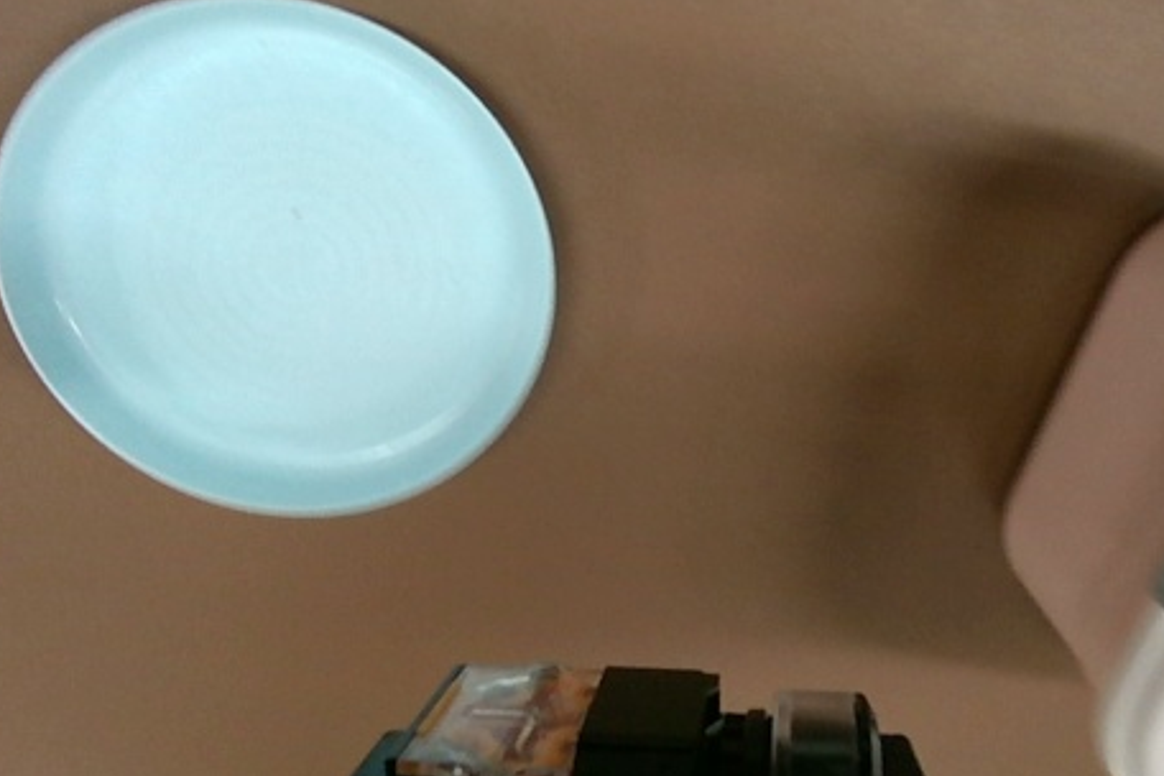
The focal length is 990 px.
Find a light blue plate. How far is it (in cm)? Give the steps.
Location: (274, 259)
Edges: (93, 432), (451, 74)
Size in the image = sqrt((451 - 93)^2 + (432 - 74)^2) = 506 px
Real size ≈ 18.4 cm
Depth = focal length * real size / size in the image = 990 * 18.4 / 506 = 36.0 cm
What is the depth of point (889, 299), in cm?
41.7
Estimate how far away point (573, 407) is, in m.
0.409
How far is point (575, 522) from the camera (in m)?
0.432
